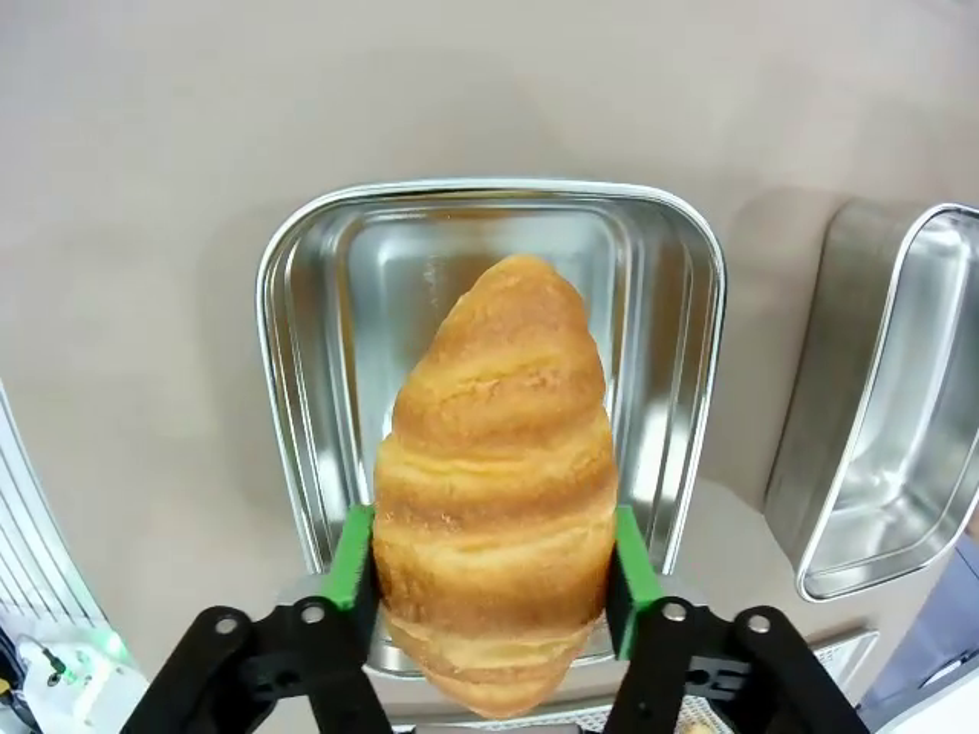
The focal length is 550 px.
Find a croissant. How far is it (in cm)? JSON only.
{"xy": [499, 459], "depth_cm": 11.0}
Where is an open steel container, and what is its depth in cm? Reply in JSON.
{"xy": [306, 381], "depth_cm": 16.7}
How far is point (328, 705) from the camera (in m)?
0.071
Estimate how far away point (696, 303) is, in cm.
15.6
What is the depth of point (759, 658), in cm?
8.1
